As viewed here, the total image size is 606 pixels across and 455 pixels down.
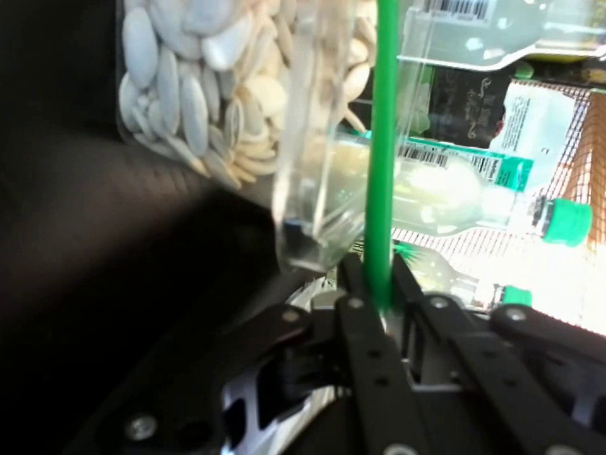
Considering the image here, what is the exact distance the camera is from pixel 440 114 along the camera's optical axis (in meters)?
0.292

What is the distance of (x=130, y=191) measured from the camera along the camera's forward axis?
0.455 feet

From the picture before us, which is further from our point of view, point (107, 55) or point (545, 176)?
point (545, 176)

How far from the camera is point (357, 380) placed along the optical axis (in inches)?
3.52

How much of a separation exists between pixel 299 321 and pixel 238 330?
16 mm

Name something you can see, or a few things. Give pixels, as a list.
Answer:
- handle (382, 157)

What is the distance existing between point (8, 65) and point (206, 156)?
47mm

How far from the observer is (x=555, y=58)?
25.6 cm

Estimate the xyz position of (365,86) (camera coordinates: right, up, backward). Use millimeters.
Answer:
(27, 61, -203)

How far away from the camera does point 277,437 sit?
0.115 m

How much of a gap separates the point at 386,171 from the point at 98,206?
0.288 ft

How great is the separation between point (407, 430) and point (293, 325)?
0.046 m

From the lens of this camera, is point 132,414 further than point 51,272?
No

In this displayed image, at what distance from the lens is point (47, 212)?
11.0 cm

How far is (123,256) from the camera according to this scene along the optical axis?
0.143 metres

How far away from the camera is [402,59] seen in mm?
200

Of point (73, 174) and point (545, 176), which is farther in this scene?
point (545, 176)

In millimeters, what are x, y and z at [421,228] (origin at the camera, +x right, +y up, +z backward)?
(67, -1, -267)
